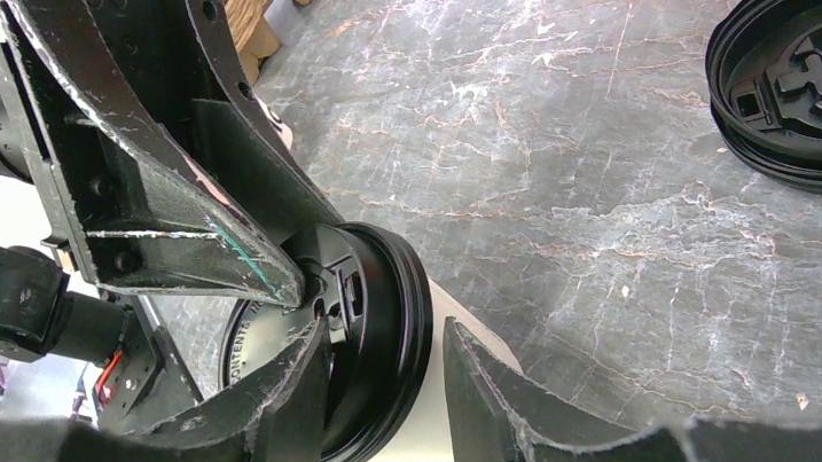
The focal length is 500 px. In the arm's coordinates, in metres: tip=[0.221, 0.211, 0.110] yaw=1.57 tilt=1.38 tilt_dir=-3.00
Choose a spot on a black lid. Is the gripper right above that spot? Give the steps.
Black lid: pixel (795, 48)
Where the gripper would land: (387, 332)
Offset right in the image: about 0.130 m
Offset up in the image: about 0.112 m
Image right, in the arm's axes = (cos(yaw), sin(yaw)) = (cos(1.57), sin(1.57)) = (0.001, 1.000)
Image up, in the arm's axes = (-sin(yaw), cos(yaw)) = (-1.000, 0.001)
Move = offset right * image right + offset up * image up = 0.130 * (0.001, 1.000) + 0.112 * (-1.000, 0.001) = (-0.112, 0.130) m
New position = tip + move = (0.221, 0.211) + (-0.112, 0.130) = (0.109, 0.341) m
Length of the move = sqrt((-0.112)^2 + 0.130^2) = 0.172 m
Lined up (within 0.02 m)? 0.172 >= 0.02, so no
